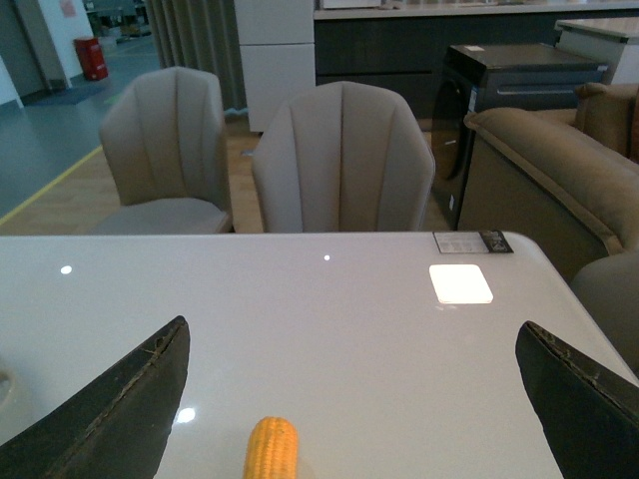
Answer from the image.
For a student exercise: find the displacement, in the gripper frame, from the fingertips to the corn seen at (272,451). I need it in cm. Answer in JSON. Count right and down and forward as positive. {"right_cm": -5.2, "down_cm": 27.9, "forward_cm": 14.4}
